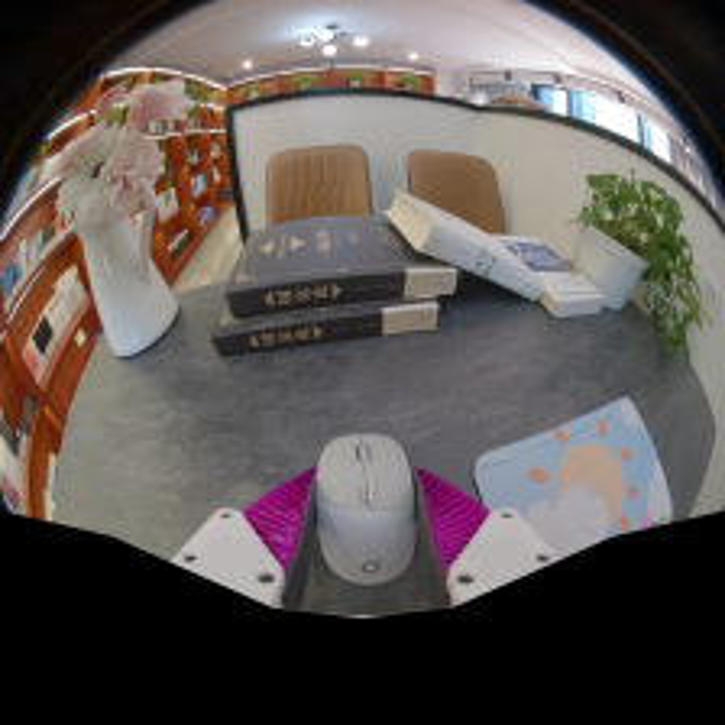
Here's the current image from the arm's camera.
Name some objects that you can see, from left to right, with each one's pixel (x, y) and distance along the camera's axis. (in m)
brown chair: [315, 179]; 0.921 m
thick black book: [315, 260]; 0.277 m
thick black book: [370, 318]; 0.279 m
white book: [432, 231]; 0.251 m
brown chair: [464, 186]; 0.818 m
white book: [564, 292]; 0.320 m

